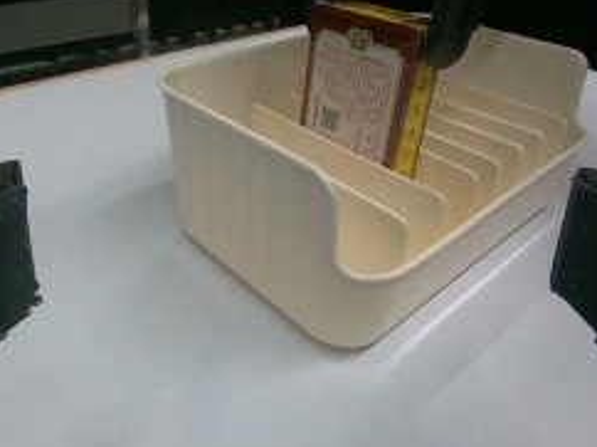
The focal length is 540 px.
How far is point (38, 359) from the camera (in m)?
0.226
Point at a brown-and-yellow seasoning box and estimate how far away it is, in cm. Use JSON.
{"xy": [371, 85], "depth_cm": 24.6}
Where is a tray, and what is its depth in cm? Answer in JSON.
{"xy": [282, 208], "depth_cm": 21.1}
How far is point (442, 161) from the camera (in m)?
0.267
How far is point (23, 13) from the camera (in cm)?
166.0
